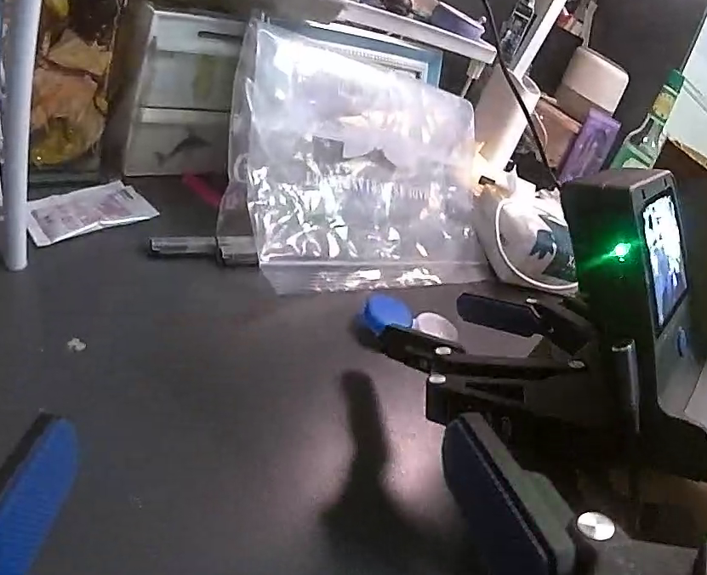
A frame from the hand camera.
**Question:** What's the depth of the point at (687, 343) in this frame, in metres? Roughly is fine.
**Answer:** roughly 0.19 m

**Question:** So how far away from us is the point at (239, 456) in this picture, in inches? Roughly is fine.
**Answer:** roughly 8 in

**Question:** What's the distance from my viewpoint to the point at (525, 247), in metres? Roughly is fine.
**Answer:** roughly 0.40 m

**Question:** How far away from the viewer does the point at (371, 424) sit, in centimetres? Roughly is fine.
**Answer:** roughly 26 cm

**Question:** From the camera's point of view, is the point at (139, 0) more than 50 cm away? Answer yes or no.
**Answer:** no

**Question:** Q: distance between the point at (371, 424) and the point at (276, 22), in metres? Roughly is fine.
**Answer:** roughly 0.25 m

